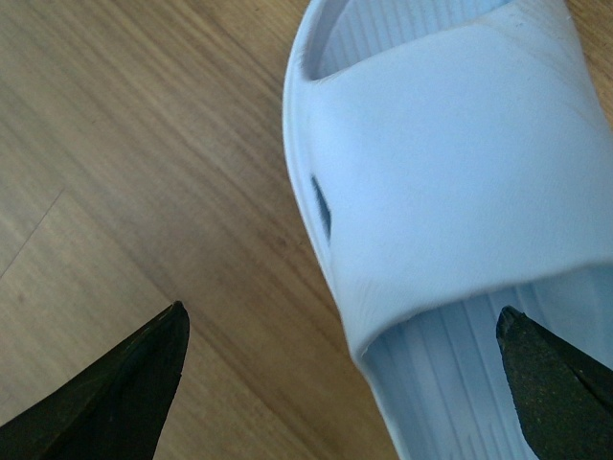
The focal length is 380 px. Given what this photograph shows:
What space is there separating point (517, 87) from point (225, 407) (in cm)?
15.9

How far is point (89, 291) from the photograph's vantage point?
0.573 feet

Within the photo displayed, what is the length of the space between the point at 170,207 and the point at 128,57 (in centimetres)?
6.8

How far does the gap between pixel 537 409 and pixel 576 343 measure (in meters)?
0.058

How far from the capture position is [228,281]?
0.162 metres

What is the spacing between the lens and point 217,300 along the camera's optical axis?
0.163 metres

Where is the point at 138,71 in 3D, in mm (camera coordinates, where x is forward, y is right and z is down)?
(163, -72, -71)

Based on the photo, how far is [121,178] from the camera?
16.8 cm

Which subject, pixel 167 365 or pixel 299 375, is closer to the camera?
pixel 167 365

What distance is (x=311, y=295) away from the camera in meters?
0.155

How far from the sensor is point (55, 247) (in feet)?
0.580

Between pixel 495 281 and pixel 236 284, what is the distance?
0.346 feet

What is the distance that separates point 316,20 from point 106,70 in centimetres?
10.0

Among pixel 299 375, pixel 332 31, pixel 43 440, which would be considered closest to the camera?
pixel 43 440

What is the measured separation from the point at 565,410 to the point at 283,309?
10.3cm

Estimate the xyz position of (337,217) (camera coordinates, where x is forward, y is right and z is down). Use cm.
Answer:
(10.8, 0.9, -0.5)

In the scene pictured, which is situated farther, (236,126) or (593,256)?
(236,126)

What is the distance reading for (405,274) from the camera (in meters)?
0.092

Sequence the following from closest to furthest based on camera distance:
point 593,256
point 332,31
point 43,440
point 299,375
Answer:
point 43,440, point 593,256, point 332,31, point 299,375

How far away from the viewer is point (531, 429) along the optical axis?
8.6 cm

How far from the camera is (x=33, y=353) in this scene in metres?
0.183

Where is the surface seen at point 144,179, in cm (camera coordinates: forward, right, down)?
(16.6, -7.0, -2.4)

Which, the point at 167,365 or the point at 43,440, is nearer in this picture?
the point at 43,440
